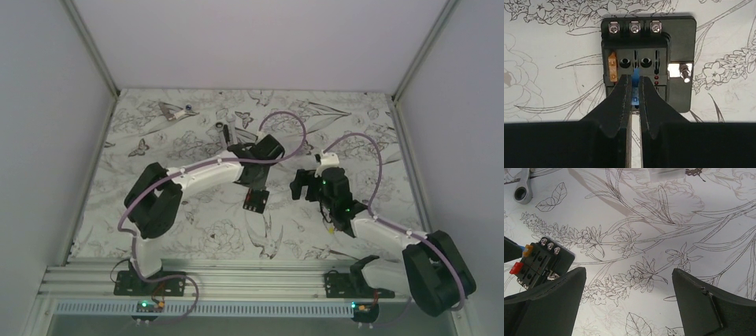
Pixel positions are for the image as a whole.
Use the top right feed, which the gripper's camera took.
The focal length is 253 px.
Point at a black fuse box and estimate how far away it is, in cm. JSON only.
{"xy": [649, 46], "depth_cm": 17.5}
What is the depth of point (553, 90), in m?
0.214
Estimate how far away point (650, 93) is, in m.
0.111
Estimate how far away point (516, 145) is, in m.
0.032
